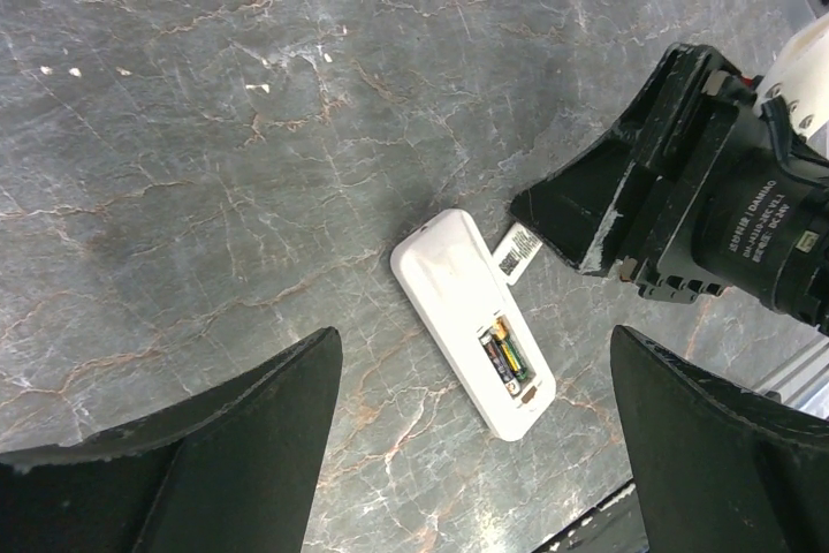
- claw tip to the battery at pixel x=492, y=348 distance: 11 cm
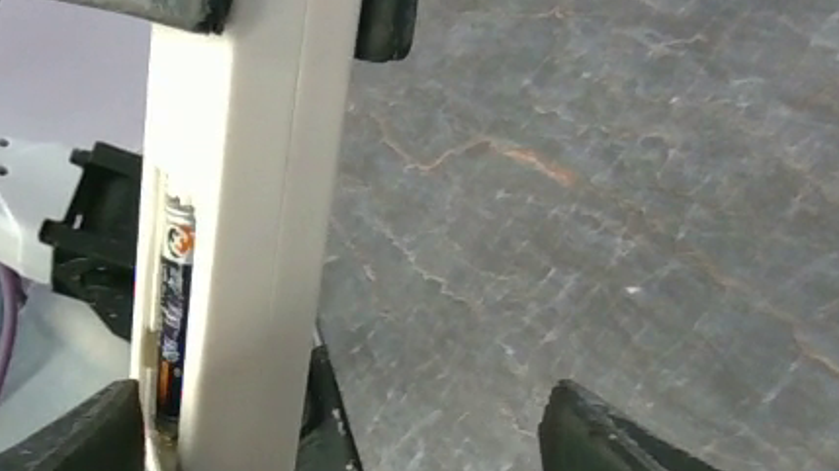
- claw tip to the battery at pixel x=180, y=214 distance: 4 cm
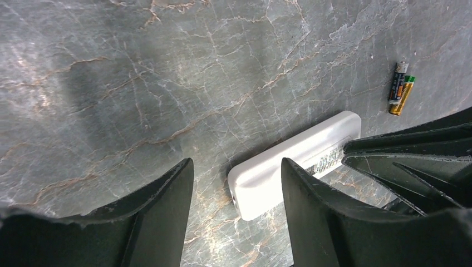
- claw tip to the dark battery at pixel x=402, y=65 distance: 20 cm
